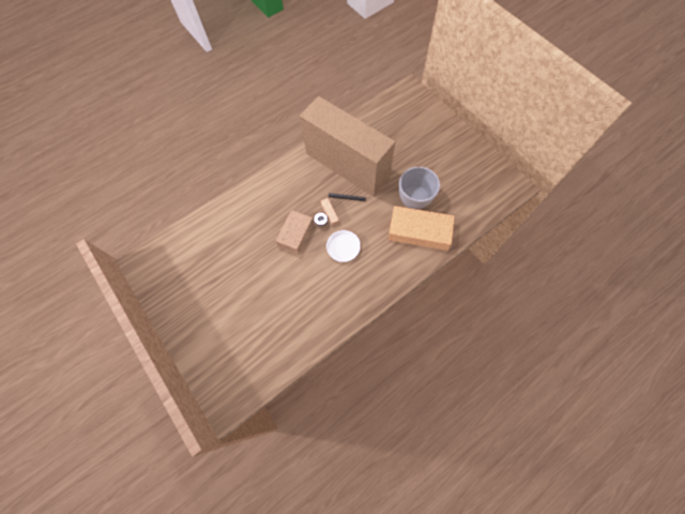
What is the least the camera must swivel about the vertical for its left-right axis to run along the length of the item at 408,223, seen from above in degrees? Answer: 12
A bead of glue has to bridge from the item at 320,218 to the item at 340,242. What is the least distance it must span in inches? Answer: 1.4
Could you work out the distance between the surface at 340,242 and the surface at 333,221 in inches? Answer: 2.4
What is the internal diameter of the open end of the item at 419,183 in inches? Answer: 3.9
